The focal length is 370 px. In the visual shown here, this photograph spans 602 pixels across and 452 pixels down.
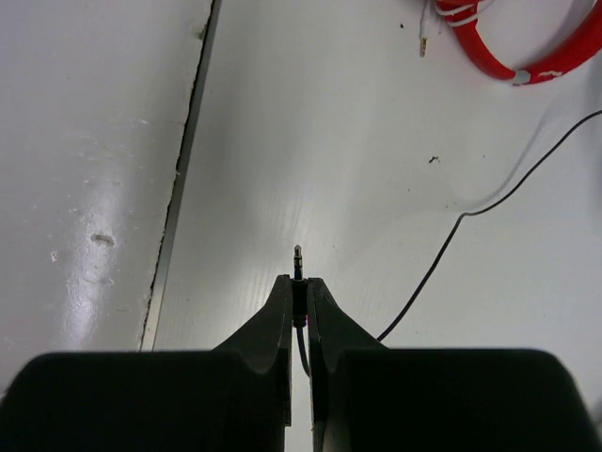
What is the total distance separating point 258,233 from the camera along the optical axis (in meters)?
0.294

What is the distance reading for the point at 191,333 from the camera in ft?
0.961

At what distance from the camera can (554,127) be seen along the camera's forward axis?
0.329 meters

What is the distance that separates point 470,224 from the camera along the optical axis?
0.324m

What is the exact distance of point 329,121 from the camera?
0.295 m

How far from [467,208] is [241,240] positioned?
19.6 centimetres

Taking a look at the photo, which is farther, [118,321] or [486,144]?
[486,144]

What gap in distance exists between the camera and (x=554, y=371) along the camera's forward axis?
33 millimetres

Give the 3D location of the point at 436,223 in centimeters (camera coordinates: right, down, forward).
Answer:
(11.1, -0.6, 31.9)

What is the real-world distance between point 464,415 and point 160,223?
0.277m

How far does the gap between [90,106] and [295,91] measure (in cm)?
14.9

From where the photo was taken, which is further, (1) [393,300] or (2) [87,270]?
(1) [393,300]

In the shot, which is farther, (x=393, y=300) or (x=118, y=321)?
(x=393, y=300)

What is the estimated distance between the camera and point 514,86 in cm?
31.8

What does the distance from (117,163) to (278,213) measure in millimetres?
124

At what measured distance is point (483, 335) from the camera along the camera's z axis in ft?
1.106

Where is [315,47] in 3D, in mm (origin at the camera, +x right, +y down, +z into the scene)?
(6, -143, 288)

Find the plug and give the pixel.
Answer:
(297,254)
